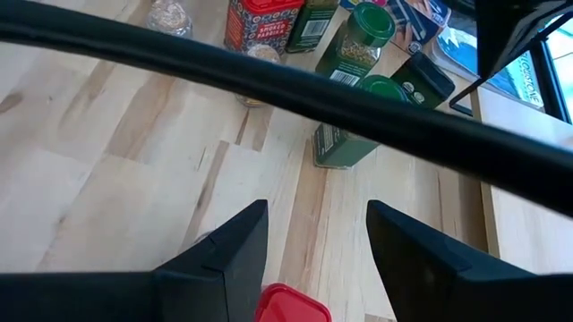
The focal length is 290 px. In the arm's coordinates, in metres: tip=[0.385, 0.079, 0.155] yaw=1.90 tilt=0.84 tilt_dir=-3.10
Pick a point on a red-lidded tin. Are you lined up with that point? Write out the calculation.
Red-lidded tin: pixel (261, 19)
Spot straight below the gripper: (247, 261)
Gap right in the image ≈ -0.013 m (as if seen from straight overhead; perspective puts the point's pixel right of the landing spot)
Gap up in the image ≈ 0.214 m
Image right, in the arm's axes = (cos(yaw), sin(yaw)) = (cos(1.90), sin(1.90)) = (-0.323, 0.946)
Image up, in the arm's axes = (-sin(yaw), cos(yaw)) = (-0.946, -0.323)
Move = gap right * image right + gap up * image up = -0.013 * (-0.323, 0.946) + 0.214 * (-0.946, -0.323) = (-0.198, -0.081) m
Target = tip + move = (0.385, 0.079) + (-0.198, -0.081) = (0.187, -0.002) m
Distance to move = sqrt((-0.198)^2 + (-0.081)^2) = 0.214 m
Lined up (within 0.02 m)? 0.214 >= 0.02, so no
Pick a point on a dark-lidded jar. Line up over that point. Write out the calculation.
Dark-lidded jar: pixel (364, 32)
Spot straight below the gripper: (247, 261)
Gap right in the image ≈ 0.075 m
Gap up in the image ≈ 0.186 m
Image right, in the arm's axes = (cos(yaw), sin(yaw)) = (cos(1.90), sin(1.90)) = (-0.323, 0.946)
Image up, in the arm's axes = (-sin(yaw), cos(yaw)) = (-0.946, -0.323)
Move = gap right * image right + gap up * image up = 0.075 * (-0.323, 0.946) + 0.186 * (-0.946, -0.323) = (-0.200, 0.011) m
Target = tip + move = (0.385, 0.079) + (-0.200, 0.011) = (0.185, 0.090) m
Distance to move = sqrt((-0.200)^2 + 0.011^2) = 0.200 m
Lined up already (within 0.02 m)? 0.200 >= 0.02, so no
